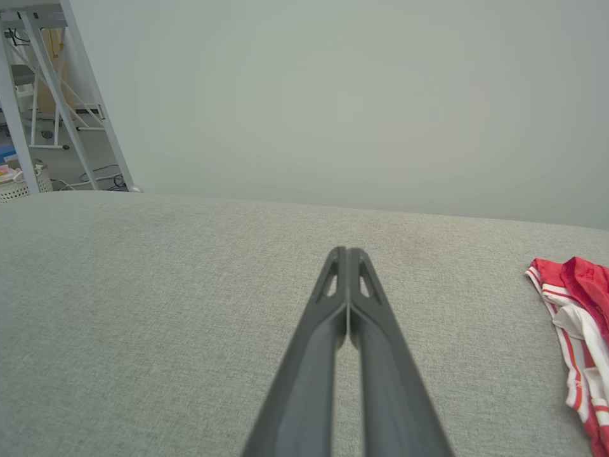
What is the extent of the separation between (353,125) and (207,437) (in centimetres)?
56.0

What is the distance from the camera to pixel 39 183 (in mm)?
1317

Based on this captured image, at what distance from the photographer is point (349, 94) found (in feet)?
1.94

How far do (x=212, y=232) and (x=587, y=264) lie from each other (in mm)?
417

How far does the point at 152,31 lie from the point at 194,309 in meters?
0.62

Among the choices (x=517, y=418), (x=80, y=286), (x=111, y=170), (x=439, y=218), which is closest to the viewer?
(x=517, y=418)

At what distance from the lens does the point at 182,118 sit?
2.425ft

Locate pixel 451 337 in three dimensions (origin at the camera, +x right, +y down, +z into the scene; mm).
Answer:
(123, 92, 250)

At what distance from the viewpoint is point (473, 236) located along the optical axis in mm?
387

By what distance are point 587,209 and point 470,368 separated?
0.57 meters

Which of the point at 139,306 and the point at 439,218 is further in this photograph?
the point at 439,218

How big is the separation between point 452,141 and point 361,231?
320mm

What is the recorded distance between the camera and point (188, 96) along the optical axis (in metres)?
0.70

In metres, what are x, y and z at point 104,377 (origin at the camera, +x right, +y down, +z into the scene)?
(-0.153, 0.115, 0.251)

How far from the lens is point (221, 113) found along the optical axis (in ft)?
2.30

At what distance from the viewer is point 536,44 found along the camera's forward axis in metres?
0.46

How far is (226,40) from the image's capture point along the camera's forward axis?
2.013 feet

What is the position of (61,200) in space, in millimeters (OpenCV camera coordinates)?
(-416, -49, 568)

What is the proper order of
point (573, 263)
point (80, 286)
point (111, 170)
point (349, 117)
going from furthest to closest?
point (111, 170) → point (349, 117) → point (80, 286) → point (573, 263)

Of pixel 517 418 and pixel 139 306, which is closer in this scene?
pixel 517 418

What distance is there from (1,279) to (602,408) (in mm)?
565

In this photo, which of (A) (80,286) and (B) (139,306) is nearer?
(B) (139,306)

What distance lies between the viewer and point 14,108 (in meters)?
1.08
